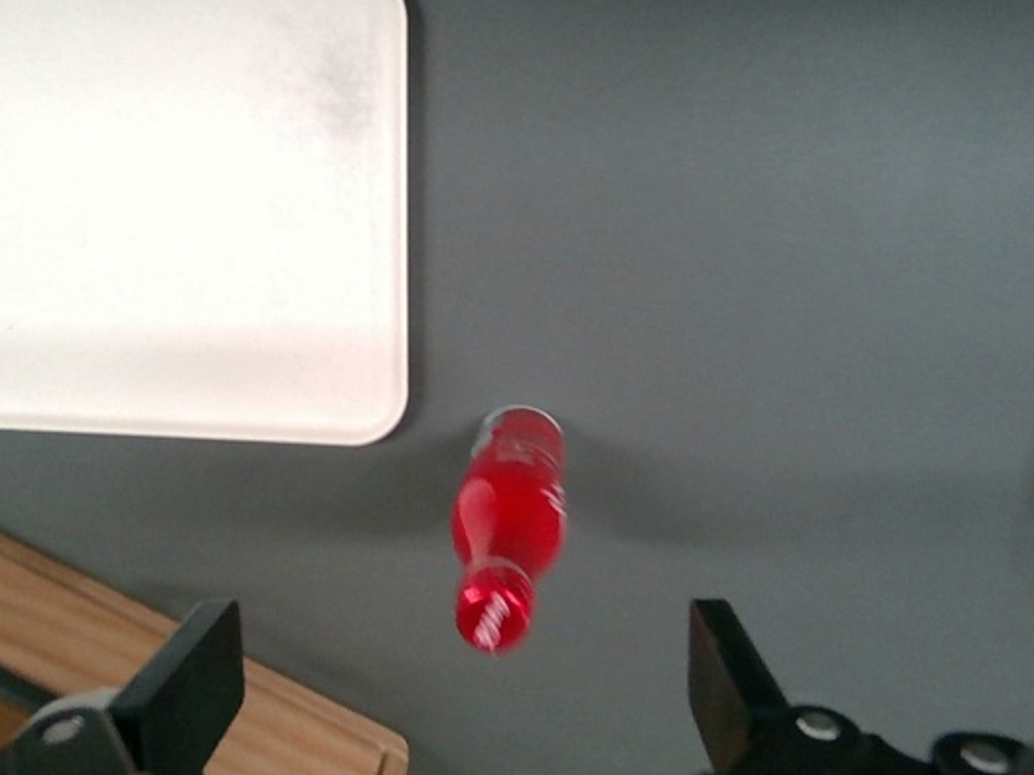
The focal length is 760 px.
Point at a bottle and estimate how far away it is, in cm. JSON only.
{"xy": [510, 501], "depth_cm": 32.4}
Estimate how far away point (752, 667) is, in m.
0.112
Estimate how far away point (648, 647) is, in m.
0.465
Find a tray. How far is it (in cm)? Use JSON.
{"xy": [137, 154], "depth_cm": 42.4}
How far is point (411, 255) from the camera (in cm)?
42.8
